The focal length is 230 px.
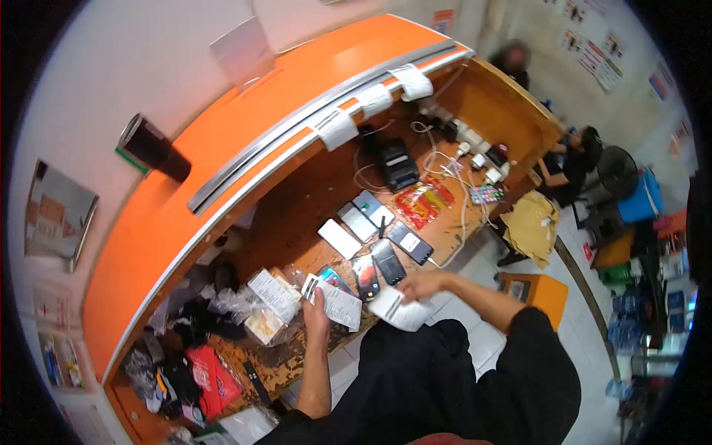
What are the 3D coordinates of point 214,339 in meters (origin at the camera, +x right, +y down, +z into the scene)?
(-0.594, 0.469, 0.732)

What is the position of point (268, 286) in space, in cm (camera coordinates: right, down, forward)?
(-28.0, 18.8, 67.1)

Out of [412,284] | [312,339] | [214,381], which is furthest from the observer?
[214,381]

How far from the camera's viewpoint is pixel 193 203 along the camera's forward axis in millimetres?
416

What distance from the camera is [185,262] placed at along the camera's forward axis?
16.63 inches

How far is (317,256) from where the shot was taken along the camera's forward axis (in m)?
0.81

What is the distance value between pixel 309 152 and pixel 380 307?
405 mm

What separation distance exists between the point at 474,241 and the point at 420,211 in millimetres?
908

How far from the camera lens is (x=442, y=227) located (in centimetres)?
77.6

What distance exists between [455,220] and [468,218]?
0.252 ft

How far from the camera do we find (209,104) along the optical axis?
0.52m

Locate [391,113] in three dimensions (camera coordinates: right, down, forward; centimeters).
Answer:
(14.8, -49.1, 88.1)

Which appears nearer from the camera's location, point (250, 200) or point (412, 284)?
point (250, 200)

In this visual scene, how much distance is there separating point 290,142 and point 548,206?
1.38 meters

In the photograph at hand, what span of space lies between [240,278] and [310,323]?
19.61 inches

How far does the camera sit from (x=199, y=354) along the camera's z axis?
70.1cm

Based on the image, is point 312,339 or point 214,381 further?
point 214,381

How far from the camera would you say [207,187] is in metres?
0.41

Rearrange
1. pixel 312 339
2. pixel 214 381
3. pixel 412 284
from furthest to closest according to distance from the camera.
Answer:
pixel 214 381 > pixel 412 284 > pixel 312 339

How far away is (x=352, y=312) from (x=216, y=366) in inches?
27.03

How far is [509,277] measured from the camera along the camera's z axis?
1192 mm

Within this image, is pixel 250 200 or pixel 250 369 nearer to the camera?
pixel 250 200

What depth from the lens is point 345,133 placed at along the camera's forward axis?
0.47m
